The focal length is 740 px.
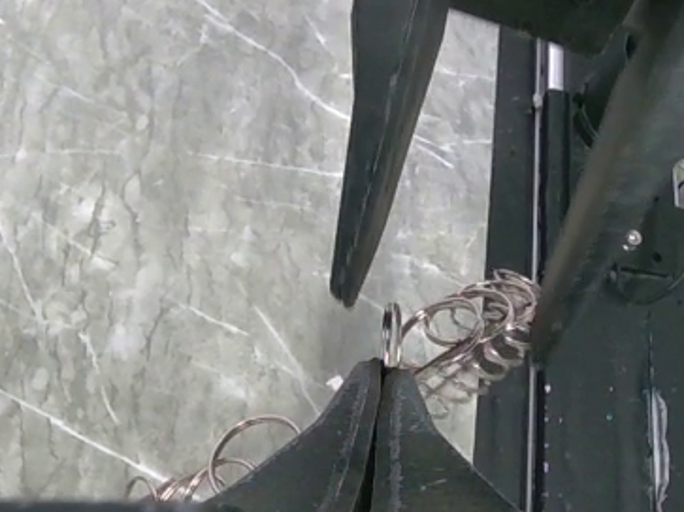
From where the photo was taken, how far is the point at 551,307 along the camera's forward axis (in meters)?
0.139

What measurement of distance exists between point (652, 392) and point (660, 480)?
0.155 ft

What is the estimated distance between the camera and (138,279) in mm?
367

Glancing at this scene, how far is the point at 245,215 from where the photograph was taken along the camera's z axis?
390 mm

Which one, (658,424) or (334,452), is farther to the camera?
(658,424)

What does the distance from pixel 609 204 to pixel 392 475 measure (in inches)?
2.61

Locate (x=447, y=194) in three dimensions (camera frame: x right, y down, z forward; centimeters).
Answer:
(6.0, -3.4, 41.7)

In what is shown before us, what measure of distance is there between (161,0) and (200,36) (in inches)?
1.24

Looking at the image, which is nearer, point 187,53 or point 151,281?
point 151,281

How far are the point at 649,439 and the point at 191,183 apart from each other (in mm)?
276

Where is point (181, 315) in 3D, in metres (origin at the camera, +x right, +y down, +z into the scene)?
(-0.076, 0.029, 0.363)

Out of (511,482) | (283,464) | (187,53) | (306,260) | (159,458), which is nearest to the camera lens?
(283,464)

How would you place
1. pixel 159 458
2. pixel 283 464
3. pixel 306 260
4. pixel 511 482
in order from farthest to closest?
pixel 306 260 > pixel 511 482 > pixel 159 458 > pixel 283 464

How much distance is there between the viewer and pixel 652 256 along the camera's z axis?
0.413m

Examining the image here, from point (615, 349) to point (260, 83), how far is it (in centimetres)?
24.6

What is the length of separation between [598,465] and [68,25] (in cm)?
36.6

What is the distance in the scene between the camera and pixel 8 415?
1.090ft

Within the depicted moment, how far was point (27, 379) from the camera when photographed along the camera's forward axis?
339 millimetres

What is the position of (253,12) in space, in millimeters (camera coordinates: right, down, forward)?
(-50, -142, 444)

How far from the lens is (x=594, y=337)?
0.392 meters

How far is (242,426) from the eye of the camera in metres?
0.345

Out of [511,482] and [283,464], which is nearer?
[283,464]

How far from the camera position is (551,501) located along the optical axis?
0.352m
